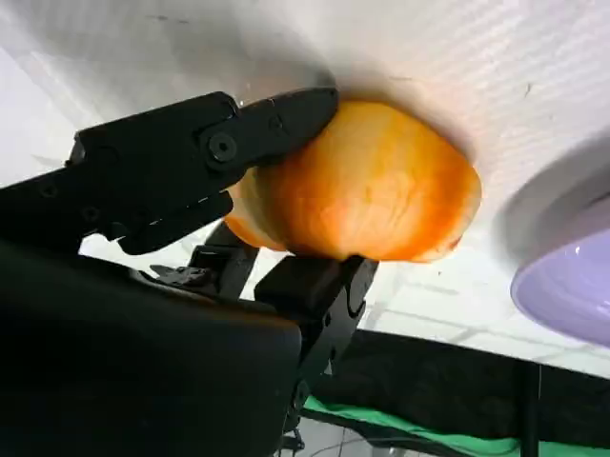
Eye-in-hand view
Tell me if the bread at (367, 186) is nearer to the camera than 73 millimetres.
No.

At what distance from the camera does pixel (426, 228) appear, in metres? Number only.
0.124

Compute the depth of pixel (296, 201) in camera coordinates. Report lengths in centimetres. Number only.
11.2

